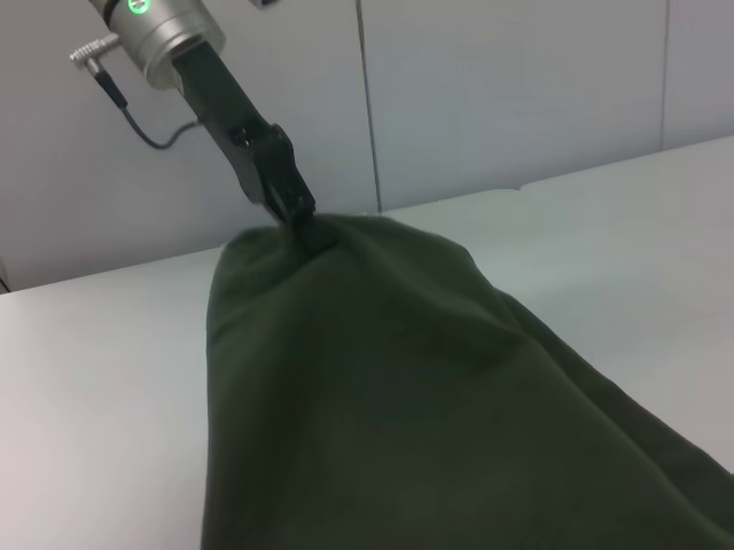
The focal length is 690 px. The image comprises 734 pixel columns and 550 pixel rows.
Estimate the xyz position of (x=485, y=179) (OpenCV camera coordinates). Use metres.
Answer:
(0.136, -0.119, 0.846)

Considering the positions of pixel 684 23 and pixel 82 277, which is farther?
pixel 684 23

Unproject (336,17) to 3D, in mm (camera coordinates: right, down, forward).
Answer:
(-39, -273, 735)

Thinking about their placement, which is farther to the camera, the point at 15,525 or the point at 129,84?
the point at 129,84

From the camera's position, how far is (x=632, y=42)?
0.849 meters

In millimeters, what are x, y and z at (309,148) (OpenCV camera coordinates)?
(-72, -143, 770)

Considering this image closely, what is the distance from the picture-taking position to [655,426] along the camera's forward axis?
35.8 cm

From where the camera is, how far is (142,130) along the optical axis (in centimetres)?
72.0

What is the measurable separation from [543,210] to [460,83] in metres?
0.184

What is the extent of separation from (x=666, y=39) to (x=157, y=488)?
2.603 feet

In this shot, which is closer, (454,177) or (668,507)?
(668,507)

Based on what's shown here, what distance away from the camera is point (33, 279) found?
0.735 meters

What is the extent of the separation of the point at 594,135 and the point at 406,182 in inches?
9.97

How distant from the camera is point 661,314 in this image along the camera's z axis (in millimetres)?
478

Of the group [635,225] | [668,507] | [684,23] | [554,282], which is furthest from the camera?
[684,23]

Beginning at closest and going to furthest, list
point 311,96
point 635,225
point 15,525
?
point 15,525 < point 635,225 < point 311,96

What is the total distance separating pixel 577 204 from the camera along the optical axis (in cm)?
73.4

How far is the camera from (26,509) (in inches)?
14.51

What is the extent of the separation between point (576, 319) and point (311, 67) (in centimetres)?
41.6

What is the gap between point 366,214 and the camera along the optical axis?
810mm

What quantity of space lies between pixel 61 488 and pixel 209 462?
8.3 centimetres

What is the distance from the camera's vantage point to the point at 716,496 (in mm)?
310

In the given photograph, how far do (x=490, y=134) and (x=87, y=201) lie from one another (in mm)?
456
